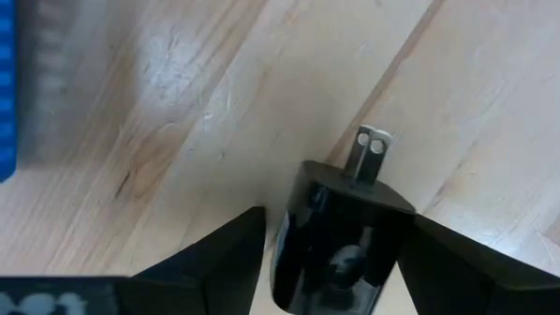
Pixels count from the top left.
Distance from the claw tips to the glossy black plug adapter at pixel (338, 241) is estimated at 28 millimetres.
